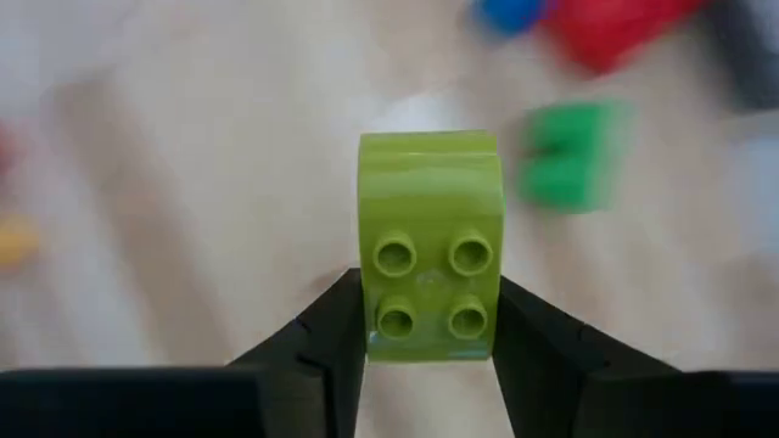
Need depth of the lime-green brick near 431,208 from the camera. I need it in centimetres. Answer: approx. 8.0 centimetres
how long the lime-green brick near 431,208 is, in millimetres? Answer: approx. 53 millimetres
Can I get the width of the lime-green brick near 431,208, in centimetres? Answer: approx. 2.9 centimetres
